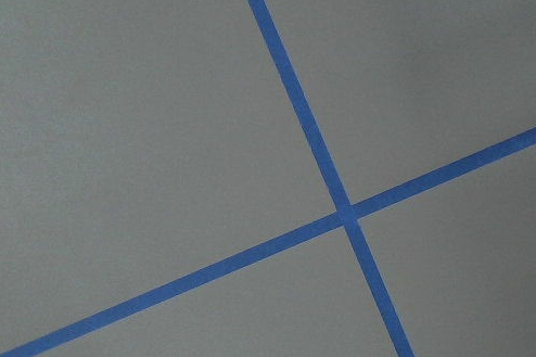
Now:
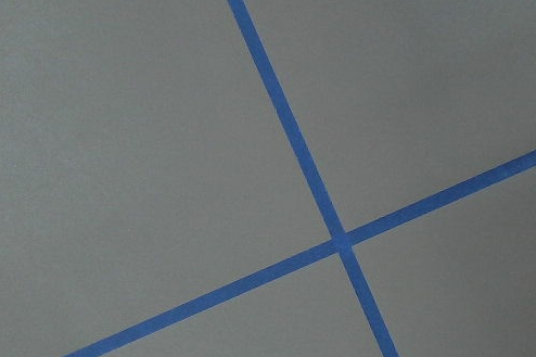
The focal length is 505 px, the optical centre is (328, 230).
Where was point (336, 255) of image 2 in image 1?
[342, 228]
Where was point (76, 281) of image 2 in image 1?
[68, 253]
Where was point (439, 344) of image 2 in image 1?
[447, 322]
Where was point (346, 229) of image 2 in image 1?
[352, 201]
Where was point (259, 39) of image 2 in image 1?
out of view
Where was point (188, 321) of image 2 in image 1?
[185, 296]
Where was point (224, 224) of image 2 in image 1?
[223, 194]
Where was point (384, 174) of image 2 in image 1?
[393, 144]
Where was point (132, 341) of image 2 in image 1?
[127, 316]
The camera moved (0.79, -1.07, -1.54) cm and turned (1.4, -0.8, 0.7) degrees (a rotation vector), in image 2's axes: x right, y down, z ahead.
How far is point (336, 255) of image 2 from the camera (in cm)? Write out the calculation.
Same point in image 1: (342, 228)
Lens distortion: small
With the camera's turn undone = (342, 228) rotated by (-1.4, 0.8, -0.7) degrees = (349, 240)
Parallax in y = 240 - 255 = -15 px
Pixels from centre = 240 - 230 = 10 px
Depth = (focal length · move down - pixels from centre · move ahead) / parallax = (505 · (-1.07) - 10 · (-1.54)) / (-15) = (-540.35 - (-15.4)) / (-15) = -524.95 / (-15) = 35.0 cm
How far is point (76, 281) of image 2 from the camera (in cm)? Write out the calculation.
Same point in image 1: (68, 253)
Lens distortion: small
With the camera's turn undone = (68, 253) rotated by (-1.4, 0.8, -0.7) degrees = (77, 268)
Parallax in y = 268 - 281 = -13 px
Pixels from centre = 268 - 230 = 38 px
Depth = (focal length · move down - pixels from centre · move ahead) / parallax = (505 · (-1.07) - 38 · (-1.54)) / (-13) = (-540.35 - (-58.52)) / (-13) = -481.83 / (-13) = 37.1 cm
